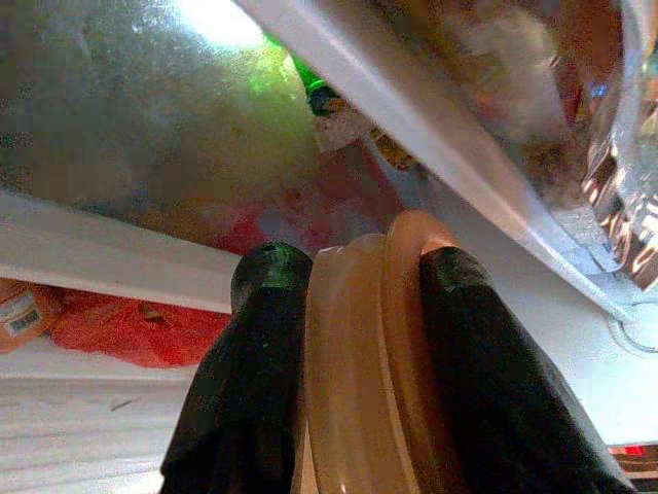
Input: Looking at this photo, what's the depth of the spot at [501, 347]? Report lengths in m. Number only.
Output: 0.062
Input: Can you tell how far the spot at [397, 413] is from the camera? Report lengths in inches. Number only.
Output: 2.6
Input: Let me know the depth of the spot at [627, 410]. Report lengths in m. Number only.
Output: 0.368
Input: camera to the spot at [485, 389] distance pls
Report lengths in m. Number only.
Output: 0.058
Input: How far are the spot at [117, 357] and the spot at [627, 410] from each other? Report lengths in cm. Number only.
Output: 44.0
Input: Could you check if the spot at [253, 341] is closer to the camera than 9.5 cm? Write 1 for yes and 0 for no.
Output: 1
